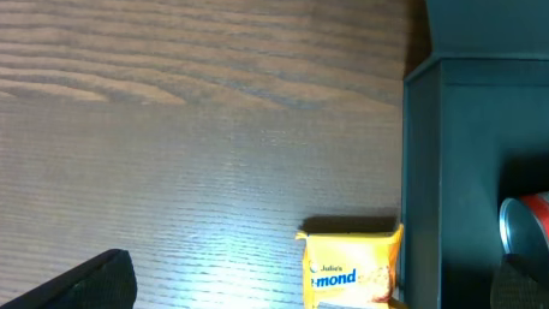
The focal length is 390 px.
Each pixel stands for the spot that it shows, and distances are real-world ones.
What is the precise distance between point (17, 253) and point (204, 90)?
192 mm

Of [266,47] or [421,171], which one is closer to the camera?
[421,171]

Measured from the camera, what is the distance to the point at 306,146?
289 millimetres

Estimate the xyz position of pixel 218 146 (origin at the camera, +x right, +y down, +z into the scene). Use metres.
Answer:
(-0.041, -0.007, 0.298)

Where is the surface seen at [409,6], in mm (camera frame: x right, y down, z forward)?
(100, -109, 275)

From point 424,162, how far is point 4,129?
314 millimetres

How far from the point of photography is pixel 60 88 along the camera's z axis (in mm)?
313

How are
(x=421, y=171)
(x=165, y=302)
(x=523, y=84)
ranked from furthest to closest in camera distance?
1. (x=165, y=302)
2. (x=523, y=84)
3. (x=421, y=171)

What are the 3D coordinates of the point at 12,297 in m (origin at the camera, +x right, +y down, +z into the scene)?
(-0.200, 0.109, 0.323)

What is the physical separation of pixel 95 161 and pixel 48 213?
5.4cm

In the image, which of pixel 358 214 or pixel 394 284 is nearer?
pixel 394 284

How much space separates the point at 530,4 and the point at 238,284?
26.7 cm

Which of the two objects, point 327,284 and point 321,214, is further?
point 321,214

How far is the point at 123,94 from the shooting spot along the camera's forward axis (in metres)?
0.306

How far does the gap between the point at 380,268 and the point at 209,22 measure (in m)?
0.216

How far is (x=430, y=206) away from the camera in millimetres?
219

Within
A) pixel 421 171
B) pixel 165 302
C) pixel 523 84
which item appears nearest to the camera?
pixel 421 171

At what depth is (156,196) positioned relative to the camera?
306 mm

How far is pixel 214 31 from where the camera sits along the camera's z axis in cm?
29.5

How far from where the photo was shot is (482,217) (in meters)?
0.273

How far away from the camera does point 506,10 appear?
0.663 feet

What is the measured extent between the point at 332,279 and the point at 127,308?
0.606 ft

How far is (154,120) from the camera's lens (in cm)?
30.4
